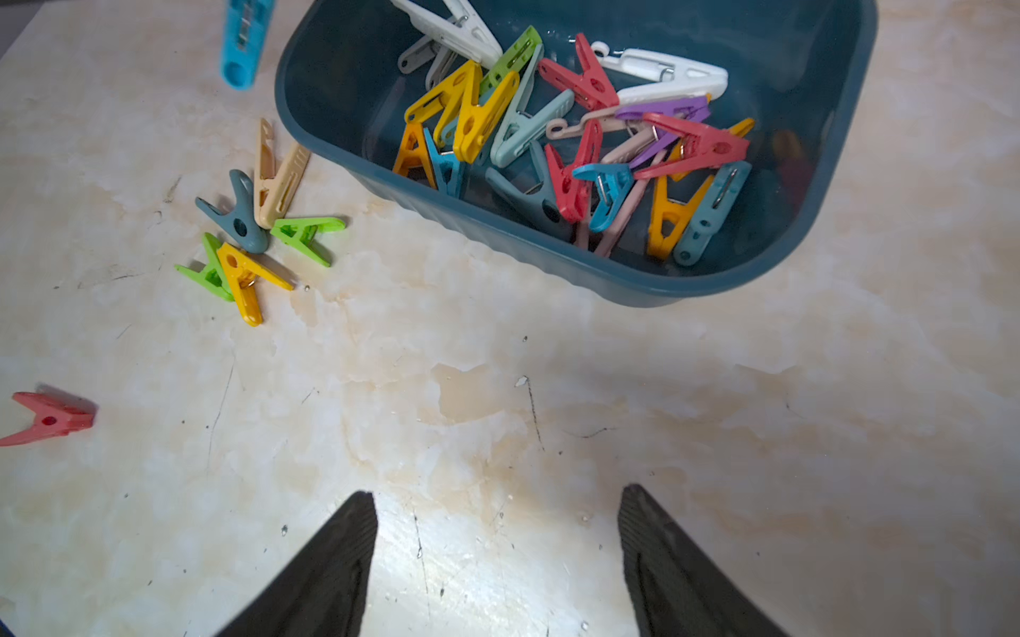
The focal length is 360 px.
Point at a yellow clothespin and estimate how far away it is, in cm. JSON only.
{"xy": [274, 182], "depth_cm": 23.3}
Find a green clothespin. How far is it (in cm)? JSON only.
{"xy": [295, 231], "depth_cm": 23.6}
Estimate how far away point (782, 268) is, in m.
0.182
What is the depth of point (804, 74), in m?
0.164
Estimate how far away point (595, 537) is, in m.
0.166
